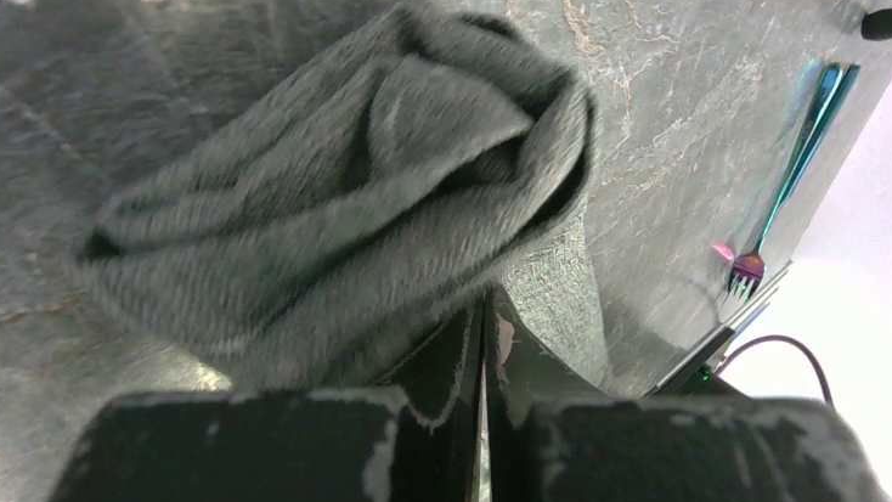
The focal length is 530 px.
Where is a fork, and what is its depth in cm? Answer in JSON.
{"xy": [836, 77], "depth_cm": 36.1}
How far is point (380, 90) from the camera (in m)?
0.10
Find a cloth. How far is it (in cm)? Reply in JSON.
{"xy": [293, 253], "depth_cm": 9.8}
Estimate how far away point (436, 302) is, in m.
0.11
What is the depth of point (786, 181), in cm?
41.4
